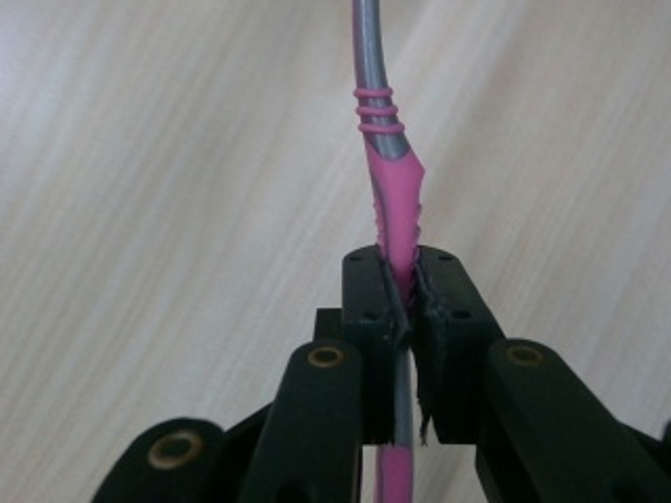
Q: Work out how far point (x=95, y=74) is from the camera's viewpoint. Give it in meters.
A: 0.205 m
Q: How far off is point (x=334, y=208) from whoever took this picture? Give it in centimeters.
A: 18.2 cm
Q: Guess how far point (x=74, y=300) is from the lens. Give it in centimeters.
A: 19.4 cm
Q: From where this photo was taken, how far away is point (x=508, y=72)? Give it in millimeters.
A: 177 mm
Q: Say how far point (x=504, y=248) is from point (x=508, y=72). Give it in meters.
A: 0.071 m
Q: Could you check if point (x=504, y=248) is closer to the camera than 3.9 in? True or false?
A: false
